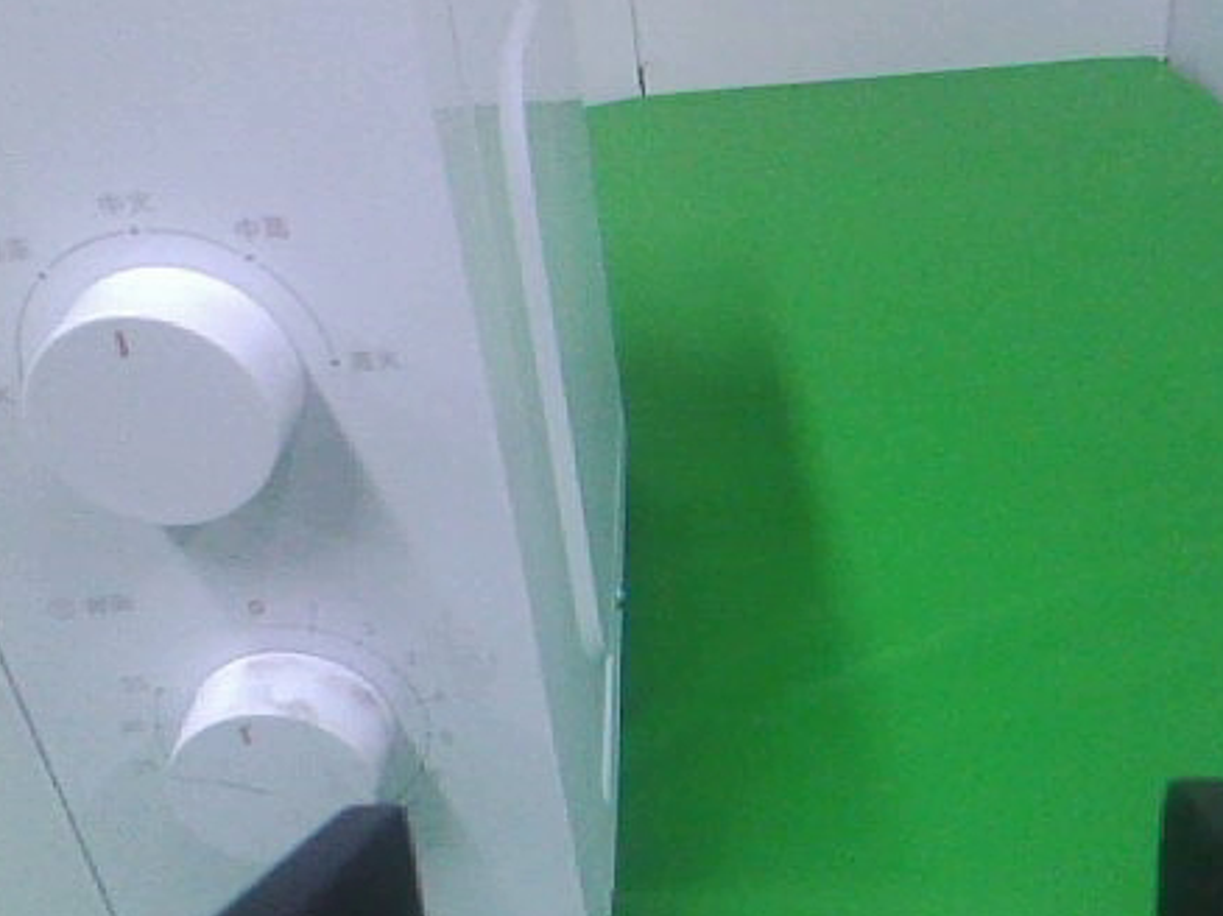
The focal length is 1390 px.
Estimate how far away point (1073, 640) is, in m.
0.44
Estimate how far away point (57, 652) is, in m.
0.25
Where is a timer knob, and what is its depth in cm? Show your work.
Location: (166, 386)
Edge pixels: (104, 507), (217, 280)
Apparent size = √((217 − 104)² + (507 − 280)²) = 254 px
True size ≈ 3.9 cm
Distance from the camera = focal length × true size / apparent size = 1390 × 3.9 / 254 = 21.3 cm
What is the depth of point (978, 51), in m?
0.93
